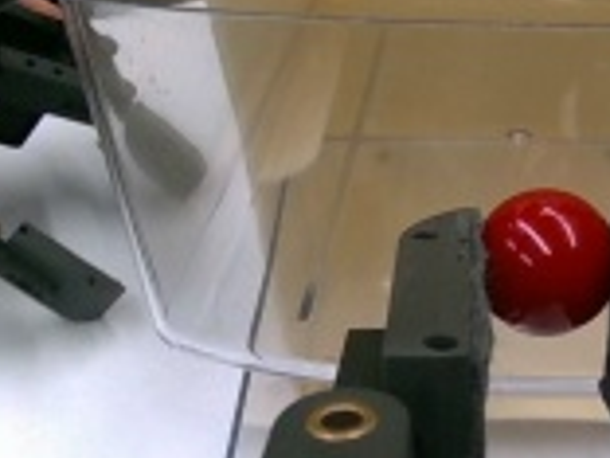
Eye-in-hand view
(1) From the camera's point of view, which is nearer: the spot at 134,366 or the spot at 29,162?
[a] the spot at 29,162
[b] the spot at 134,366
Solution: b
(2) Compute the norm of the vector from the spot at 48,452 to the spot at 103,338.
[a] 4.7 cm
[b] 9.1 cm
Solution: a
(3) camera to the spot at 103,338 distance pls
[a] 15.5 cm
[b] 131.3 cm
[c] 64.4 cm
[d] 31.6 cm
Solution: d
(4) Checking: how far is the spot at 197,213 from my camera right now?
[a] 13.2 cm
[b] 6.1 cm
Solution: a
(5) checking depth order, the spot at 48,452 or the spot at 17,115 nearer the camera?
[a] the spot at 48,452
[b] the spot at 17,115
Solution: a
(6) Is the spot at 99,338 out past 20 cm from the camera?
[a] Yes
[b] No
Solution: a
(7) Compute the norm of the vector from the spot at 99,338 to the spot at 197,213.
[a] 19.6 cm
[b] 10.4 cm
Solution: a
